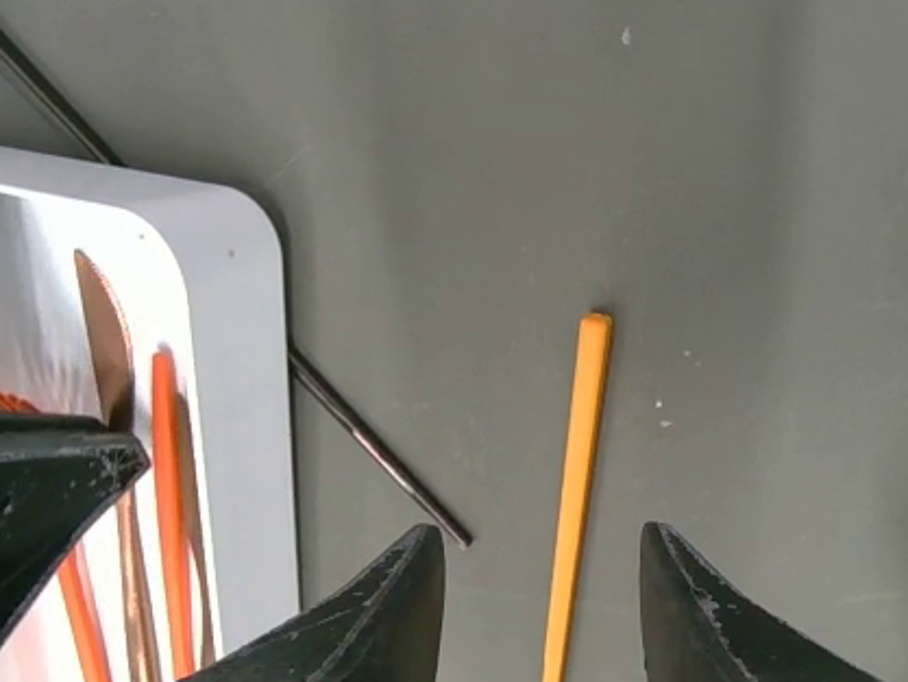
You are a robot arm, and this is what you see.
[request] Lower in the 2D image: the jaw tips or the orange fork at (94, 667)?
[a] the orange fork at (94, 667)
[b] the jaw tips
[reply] a
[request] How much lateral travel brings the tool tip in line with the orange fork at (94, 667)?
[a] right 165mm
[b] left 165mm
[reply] b
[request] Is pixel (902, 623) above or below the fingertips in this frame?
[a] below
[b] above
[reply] a
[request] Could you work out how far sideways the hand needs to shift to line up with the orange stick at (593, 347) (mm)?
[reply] right 11mm
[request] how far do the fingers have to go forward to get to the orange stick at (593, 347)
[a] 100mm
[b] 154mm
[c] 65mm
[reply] c
